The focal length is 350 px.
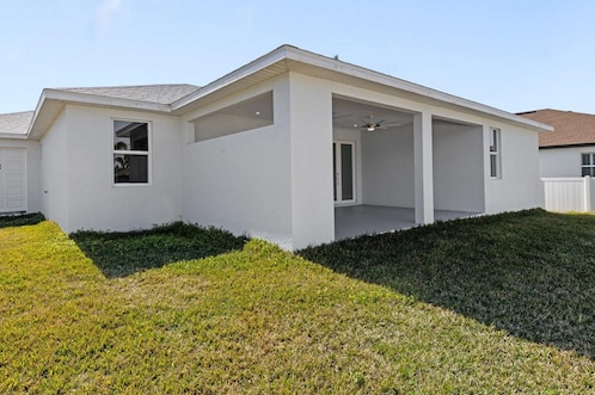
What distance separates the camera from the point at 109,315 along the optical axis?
11.8ft

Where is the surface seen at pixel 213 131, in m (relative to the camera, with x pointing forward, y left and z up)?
(9.47, 2.34, 1.84)

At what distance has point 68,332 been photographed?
10.6 ft

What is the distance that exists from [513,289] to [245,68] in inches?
199

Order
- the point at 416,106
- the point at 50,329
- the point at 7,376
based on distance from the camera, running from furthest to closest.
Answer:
the point at 416,106, the point at 50,329, the point at 7,376

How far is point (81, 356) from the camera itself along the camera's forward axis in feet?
9.39

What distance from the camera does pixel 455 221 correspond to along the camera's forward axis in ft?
28.9

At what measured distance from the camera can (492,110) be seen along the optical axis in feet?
32.5

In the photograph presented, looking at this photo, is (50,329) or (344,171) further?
(344,171)

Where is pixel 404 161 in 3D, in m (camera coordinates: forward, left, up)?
(12.13, -3.66, 1.27)

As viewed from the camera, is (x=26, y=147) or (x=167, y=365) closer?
(x=167, y=365)

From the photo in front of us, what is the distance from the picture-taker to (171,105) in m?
8.22

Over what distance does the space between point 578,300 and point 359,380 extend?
10.7 feet

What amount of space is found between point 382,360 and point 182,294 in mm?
2446

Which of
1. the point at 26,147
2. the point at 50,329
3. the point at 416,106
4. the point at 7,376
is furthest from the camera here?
the point at 26,147

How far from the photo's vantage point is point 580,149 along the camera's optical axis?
15.8 m

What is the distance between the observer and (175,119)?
8.81m

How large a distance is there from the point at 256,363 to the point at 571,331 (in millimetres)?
2971

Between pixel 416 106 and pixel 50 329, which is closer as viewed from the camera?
pixel 50 329

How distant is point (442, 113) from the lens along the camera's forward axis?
8916 millimetres

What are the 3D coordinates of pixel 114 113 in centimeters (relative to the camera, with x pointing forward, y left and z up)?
(781, 425, 195)

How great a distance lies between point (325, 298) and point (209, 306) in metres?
1.31

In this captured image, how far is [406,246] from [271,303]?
10.9 ft
